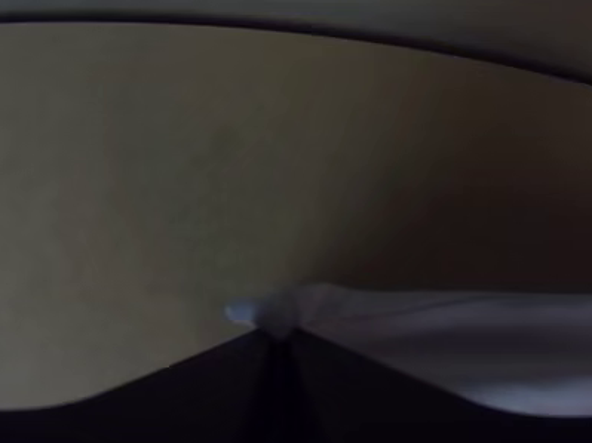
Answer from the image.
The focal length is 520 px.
[request] Depth reading at the point at x=159, y=168?
1: 157 millimeters
2: 239 millimeters
[reply] 2: 239 millimeters
[request] Camera-wise, the point at x=290, y=92 or the point at x=119, y=298, which is closer?
1: the point at x=119, y=298
2: the point at x=290, y=92
[reply] 1: the point at x=119, y=298
[request] How far does the camera sit from the point at x=215, y=171?
1: 466 millimeters
2: 243 millimeters
3: 126 millimeters
[reply] 2: 243 millimeters
[request] Please tell me the depth of the point at x=109, y=108 as seen from the camera.
1: 243 millimeters
2: 467 millimeters
[reply] 1: 243 millimeters
[request] Is the point at x=217, y=85 located more distant from the camera compared to the point at x=79, y=341?
1: No
2: Yes
[reply] 2: Yes
